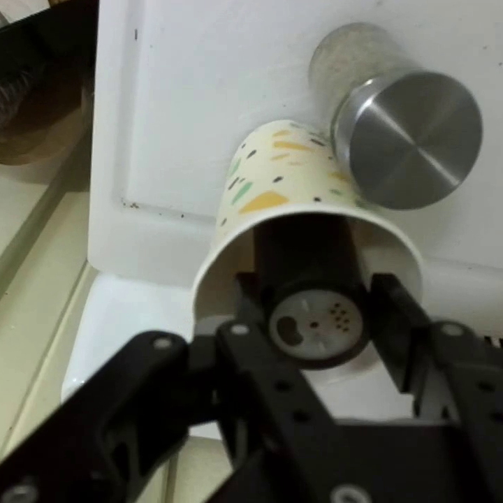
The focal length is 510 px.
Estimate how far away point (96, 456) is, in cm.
8.6
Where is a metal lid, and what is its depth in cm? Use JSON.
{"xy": [416, 140], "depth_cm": 16.0}
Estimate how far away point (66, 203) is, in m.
0.576
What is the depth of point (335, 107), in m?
0.180
